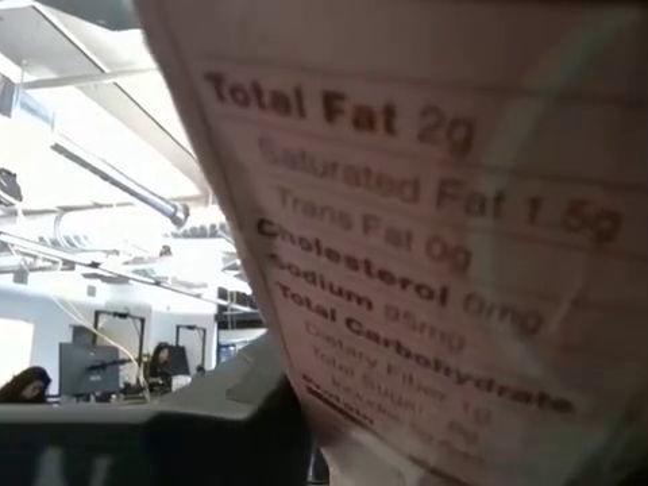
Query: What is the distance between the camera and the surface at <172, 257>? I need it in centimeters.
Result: about 525.4 cm
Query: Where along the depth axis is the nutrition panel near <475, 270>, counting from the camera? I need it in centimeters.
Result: about 4.3 cm
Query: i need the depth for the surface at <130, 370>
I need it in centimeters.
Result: about 444.3 cm
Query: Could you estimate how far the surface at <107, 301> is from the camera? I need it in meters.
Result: about 4.846 m
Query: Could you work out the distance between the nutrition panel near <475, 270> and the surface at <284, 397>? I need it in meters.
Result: about 0.040 m
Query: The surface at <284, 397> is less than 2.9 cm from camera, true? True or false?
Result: false
